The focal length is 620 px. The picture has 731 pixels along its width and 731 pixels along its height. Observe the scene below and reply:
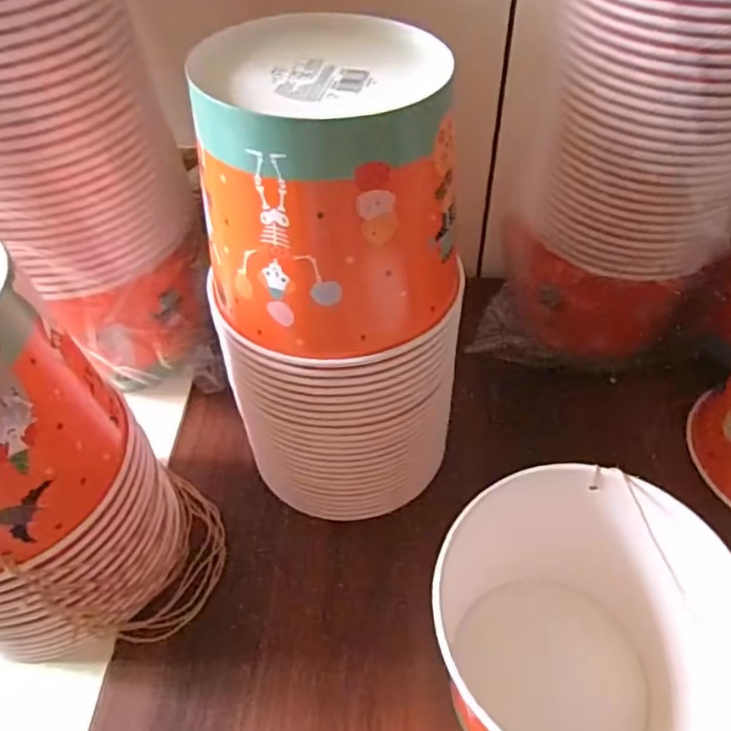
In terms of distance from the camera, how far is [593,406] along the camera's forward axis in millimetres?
565

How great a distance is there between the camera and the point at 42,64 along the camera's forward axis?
37.2 centimetres

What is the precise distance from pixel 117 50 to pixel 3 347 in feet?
0.73

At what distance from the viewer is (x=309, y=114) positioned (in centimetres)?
29.7

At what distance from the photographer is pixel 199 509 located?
19.73 inches

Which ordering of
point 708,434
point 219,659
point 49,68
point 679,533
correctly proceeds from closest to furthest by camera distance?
point 679,533, point 49,68, point 219,659, point 708,434

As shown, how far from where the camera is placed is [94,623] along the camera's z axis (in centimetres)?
42.1

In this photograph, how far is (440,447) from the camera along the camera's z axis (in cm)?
51.2

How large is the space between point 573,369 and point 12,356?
0.45m

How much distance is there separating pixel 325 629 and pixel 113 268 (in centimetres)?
30.1

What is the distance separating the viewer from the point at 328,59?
0.34 metres

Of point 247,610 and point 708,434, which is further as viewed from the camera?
point 708,434

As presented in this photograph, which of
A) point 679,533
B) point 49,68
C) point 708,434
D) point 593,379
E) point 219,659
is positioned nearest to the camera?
point 679,533

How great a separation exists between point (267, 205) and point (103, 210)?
195 millimetres

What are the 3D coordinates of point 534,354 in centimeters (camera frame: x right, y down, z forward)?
(16.0, -0.9, 57.2)

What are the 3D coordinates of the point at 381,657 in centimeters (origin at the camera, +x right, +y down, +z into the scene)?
(1.2, 20.3, 42.1)

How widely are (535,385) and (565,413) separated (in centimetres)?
3.9

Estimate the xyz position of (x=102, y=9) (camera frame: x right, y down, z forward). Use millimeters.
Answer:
(-158, -215, 393)

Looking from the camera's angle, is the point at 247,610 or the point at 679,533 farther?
the point at 247,610

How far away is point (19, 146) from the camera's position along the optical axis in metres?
0.38

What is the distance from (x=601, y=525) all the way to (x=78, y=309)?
0.40 metres

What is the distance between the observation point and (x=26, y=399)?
313 millimetres

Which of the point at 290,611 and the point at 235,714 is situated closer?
the point at 235,714
